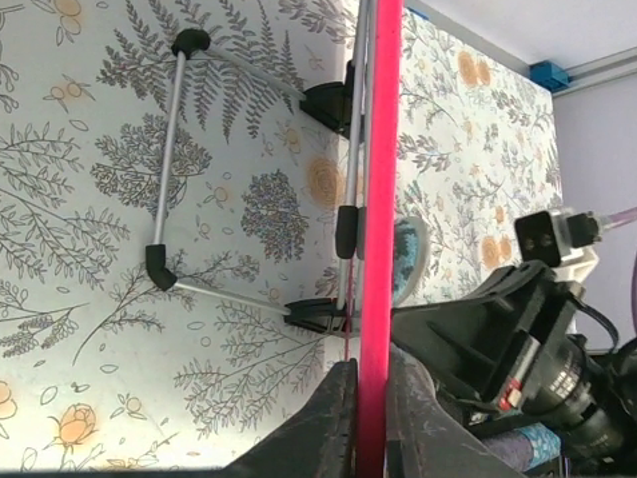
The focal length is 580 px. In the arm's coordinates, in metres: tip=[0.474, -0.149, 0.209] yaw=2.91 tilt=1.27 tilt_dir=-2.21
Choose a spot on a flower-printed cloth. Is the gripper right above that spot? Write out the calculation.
Flower-printed cloth: at (11, 357)
Going straight down, the gripper lands at: (49, 392)
Gap right in the image ~ -0.018 m
Gap up in the image ~ 0.015 m
Image right, in the arm's axes = (cos(yaw), sin(yaw)) = (cos(2.91), sin(2.91)) = (-0.973, 0.230)
Image up, in the arm's axes = (-sin(yaw), cos(yaw)) = (-0.230, -0.973)
Move = gap right * image right + gap up * image up = -0.018 * (-0.973, 0.230) + 0.015 * (-0.230, -0.973) = (0.014, -0.019) m
New position = tip + move = (0.474, -0.149) + (0.014, -0.019) = (0.488, -0.168) m
Distance to move = sqrt(0.014**2 + (-0.019)**2) = 0.024 m
Lined up (within 0.02 m)? 0.024 >= 0.02, so no
